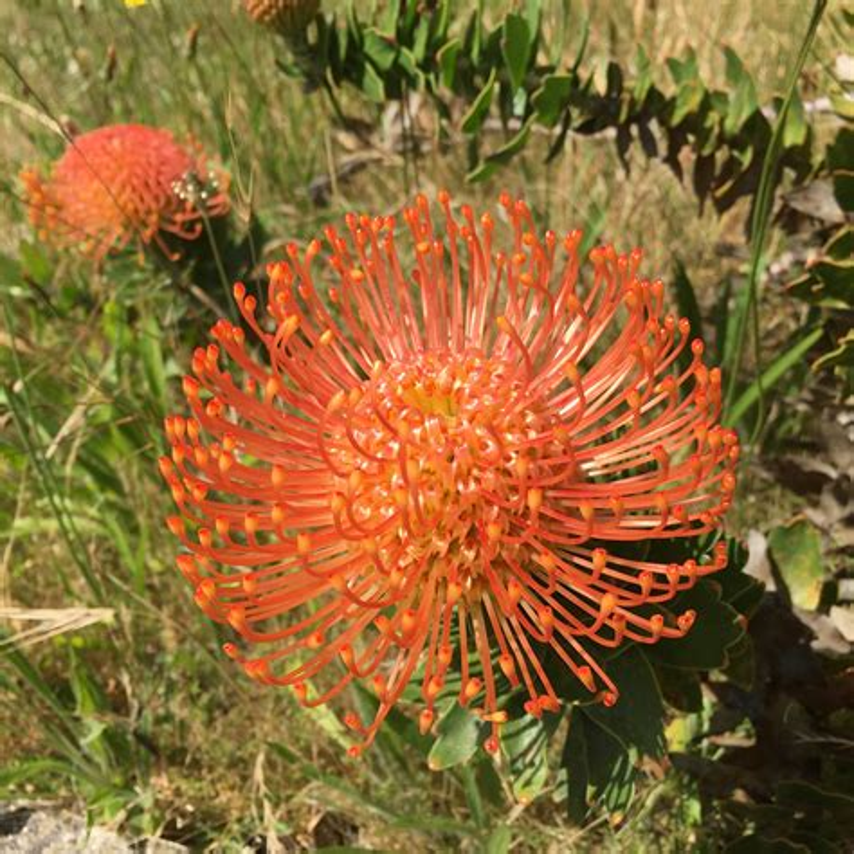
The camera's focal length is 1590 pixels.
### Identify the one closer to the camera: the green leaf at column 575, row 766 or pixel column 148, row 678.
the green leaf at column 575, row 766

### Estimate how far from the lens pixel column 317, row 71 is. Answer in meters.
0.499 m

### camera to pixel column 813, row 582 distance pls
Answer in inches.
15.9 in

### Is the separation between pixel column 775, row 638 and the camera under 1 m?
yes

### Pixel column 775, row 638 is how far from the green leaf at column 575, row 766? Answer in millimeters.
75 mm

